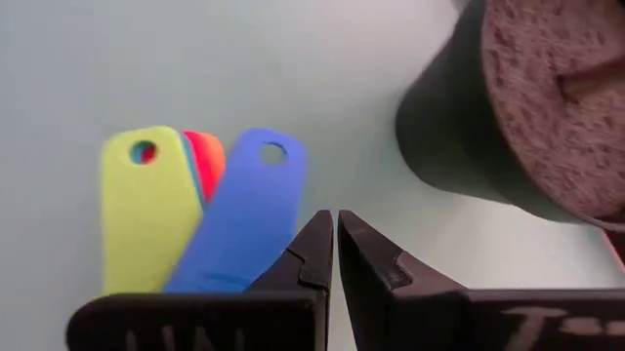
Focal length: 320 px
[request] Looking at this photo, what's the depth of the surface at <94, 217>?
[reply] In camera coordinates, the surface at <94, 217> has a depth of 161 millimeters.
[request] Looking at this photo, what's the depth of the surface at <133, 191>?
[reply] In camera coordinates, the surface at <133, 191> has a depth of 113 millimeters.
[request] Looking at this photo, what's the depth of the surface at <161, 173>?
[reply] In camera coordinates, the surface at <161, 173> has a depth of 116 millimeters.
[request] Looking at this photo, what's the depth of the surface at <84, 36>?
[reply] In camera coordinates, the surface at <84, 36> has a depth of 170 millimeters.
